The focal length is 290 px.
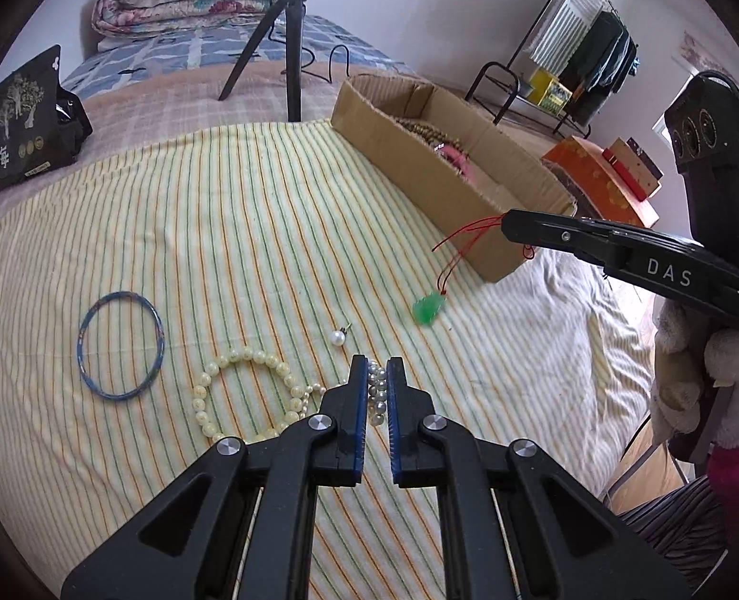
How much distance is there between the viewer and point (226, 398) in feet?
0.46

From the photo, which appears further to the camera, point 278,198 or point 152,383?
point 278,198

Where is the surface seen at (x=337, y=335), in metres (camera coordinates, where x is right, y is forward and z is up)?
(-0.019, 0.175, -0.021)

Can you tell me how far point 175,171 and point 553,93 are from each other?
7.712 feet

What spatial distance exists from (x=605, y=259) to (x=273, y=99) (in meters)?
0.40

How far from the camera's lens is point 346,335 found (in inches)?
7.16

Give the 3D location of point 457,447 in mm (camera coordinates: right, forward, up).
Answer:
(23, 69, -39)

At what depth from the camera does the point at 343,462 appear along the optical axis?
69 millimetres

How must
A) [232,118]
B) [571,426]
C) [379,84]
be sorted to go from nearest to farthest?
[571,426] < [232,118] < [379,84]

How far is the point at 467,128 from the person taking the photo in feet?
1.08

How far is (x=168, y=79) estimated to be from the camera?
279 millimetres

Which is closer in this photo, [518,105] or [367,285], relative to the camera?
[367,285]

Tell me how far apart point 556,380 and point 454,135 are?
33.0 cm

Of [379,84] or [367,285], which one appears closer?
[367,285]

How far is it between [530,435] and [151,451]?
0.829ft

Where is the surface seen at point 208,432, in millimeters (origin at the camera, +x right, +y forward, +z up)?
(-84, 126, -70)

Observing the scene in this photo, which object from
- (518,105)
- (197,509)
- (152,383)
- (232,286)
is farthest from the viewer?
(518,105)

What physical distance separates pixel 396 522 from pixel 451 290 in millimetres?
172

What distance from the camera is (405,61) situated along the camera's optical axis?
1.41m

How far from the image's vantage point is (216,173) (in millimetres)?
212

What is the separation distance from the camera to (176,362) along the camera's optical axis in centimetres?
13.9

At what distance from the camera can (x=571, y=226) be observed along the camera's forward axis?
114mm

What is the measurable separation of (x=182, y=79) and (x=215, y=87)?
8.5 cm
